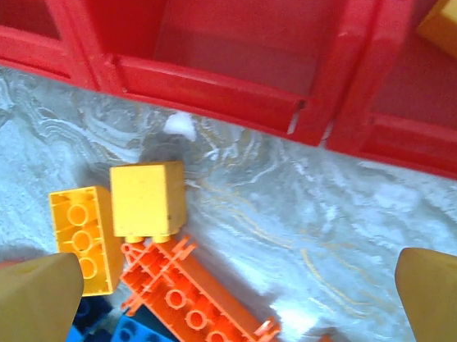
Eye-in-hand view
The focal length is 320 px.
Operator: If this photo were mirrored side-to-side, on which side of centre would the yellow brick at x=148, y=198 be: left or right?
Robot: Right.
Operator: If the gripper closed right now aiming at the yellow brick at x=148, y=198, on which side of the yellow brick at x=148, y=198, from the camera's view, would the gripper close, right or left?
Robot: Right.
